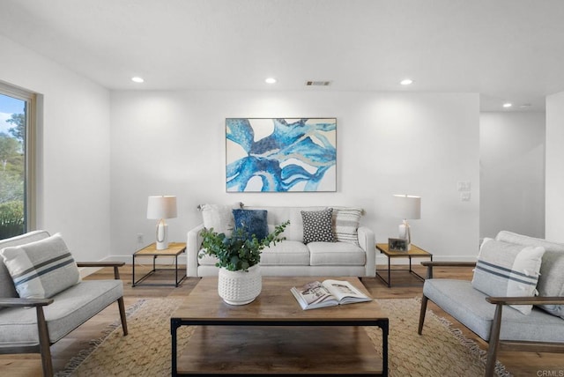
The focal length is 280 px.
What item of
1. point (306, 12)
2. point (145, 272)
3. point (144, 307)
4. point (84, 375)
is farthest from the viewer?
point (145, 272)

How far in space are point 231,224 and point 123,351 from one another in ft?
5.82

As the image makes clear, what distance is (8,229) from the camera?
108 inches

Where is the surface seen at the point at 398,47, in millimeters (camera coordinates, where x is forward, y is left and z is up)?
(2689, -1118, 1355)

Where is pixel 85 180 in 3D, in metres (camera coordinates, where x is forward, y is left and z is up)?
(3.60, 2.53, 0.11)

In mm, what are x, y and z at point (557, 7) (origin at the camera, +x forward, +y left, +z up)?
(2074, -2034, 1338)

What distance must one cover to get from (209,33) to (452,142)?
3643mm

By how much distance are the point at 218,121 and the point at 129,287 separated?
8.02 ft

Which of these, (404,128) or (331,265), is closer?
(331,265)

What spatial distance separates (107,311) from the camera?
2.69 metres

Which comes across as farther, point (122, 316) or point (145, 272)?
point (145, 272)

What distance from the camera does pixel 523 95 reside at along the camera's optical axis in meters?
4.25

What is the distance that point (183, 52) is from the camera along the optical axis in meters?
2.82

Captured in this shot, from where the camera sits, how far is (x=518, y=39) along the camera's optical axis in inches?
100.0

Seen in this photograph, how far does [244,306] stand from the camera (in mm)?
1840

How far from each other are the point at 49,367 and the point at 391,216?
394cm

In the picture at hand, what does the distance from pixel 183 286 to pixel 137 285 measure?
55 cm

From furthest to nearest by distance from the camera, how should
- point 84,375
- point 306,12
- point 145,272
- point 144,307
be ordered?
point 145,272, point 144,307, point 306,12, point 84,375

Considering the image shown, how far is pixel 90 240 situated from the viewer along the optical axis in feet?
12.2

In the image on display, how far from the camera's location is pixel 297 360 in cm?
173

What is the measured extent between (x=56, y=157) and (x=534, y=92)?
6.36m

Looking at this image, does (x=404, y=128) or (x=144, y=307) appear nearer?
(x=144, y=307)

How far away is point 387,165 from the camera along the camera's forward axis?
415 cm
